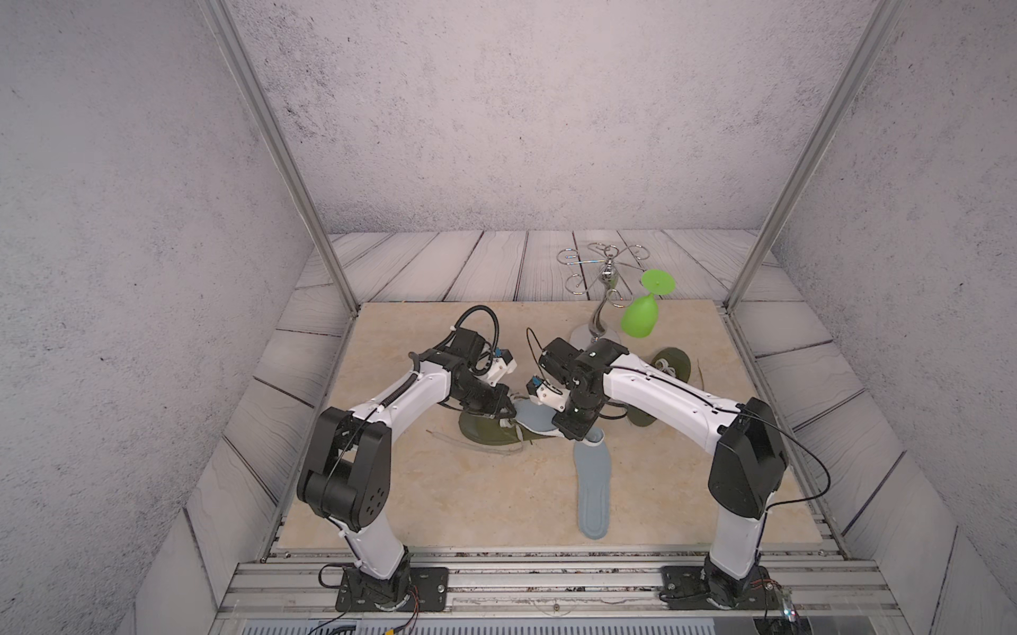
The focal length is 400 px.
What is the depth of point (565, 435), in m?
0.82
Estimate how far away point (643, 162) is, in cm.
94.0
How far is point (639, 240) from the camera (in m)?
1.11
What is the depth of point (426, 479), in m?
0.89
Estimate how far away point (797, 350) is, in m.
0.99
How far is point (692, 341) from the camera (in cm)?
114.9
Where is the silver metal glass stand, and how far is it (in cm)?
(611, 261), 90.1 cm
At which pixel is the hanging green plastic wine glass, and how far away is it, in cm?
(638, 317), 96.8 cm
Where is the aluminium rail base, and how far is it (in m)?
(599, 583), 0.757 m
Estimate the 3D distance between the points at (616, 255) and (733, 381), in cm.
49.4
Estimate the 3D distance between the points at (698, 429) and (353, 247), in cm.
99.3
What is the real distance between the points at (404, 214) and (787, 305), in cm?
101.1
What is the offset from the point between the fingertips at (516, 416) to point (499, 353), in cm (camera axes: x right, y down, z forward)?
-3.5, -13.8, -2.1
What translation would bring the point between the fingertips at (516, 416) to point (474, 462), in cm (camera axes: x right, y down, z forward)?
-9.6, 11.4, 4.2
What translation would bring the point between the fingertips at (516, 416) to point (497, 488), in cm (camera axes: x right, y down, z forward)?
-4.2, 16.1, 0.8
